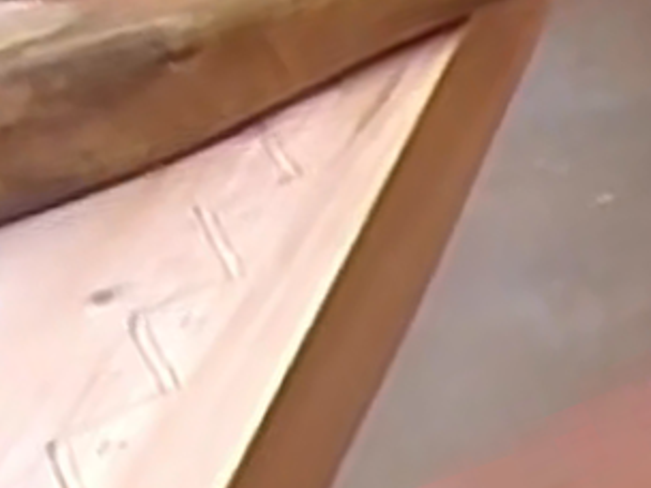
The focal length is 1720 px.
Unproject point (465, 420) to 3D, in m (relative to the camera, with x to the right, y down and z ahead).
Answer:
(0.106, 0.134, 1.299)

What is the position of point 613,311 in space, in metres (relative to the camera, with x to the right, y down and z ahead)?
(0.237, 0.056, 1.401)

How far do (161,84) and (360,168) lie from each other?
0.060m

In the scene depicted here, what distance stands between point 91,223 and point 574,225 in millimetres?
1071

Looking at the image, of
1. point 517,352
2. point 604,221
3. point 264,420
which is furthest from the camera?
point 604,221

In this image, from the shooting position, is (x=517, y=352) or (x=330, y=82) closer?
(x=330, y=82)

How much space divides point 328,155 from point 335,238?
0.130 ft

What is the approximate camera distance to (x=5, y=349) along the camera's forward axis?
42.9 cm

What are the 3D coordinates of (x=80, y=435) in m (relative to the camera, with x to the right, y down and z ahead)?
(-0.056, 0.044, 0.402)

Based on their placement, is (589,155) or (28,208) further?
(589,155)

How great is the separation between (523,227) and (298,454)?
3.583 feet

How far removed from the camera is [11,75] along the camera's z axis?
46.1 cm

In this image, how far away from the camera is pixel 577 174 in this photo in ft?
5.222

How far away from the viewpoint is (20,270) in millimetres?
462

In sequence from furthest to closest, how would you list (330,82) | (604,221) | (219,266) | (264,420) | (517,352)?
(604,221) → (517,352) → (330,82) → (219,266) → (264,420)

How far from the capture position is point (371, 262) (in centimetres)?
45.8

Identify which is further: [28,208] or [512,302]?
[512,302]

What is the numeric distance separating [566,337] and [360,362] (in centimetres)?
94.5

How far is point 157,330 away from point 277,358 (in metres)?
0.037

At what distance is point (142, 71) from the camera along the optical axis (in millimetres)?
471

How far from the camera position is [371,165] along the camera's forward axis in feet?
1.588

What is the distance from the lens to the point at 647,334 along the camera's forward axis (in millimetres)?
1401

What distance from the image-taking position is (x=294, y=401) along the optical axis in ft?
1.363
